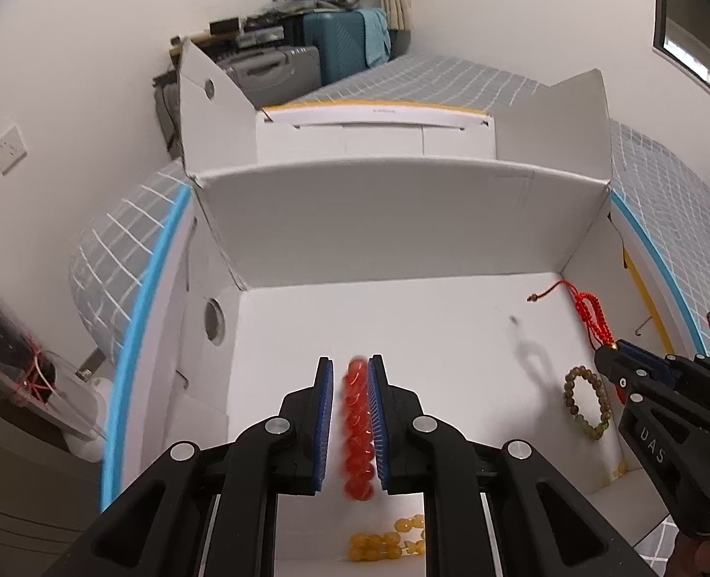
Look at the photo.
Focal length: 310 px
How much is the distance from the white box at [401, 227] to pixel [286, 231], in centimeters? 8.4
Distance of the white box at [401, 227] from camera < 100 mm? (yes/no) No.
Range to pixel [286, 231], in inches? 8.6
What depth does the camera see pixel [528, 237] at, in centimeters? 23.9
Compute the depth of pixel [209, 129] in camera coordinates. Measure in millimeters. 202
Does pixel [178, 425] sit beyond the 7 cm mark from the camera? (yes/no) Yes.
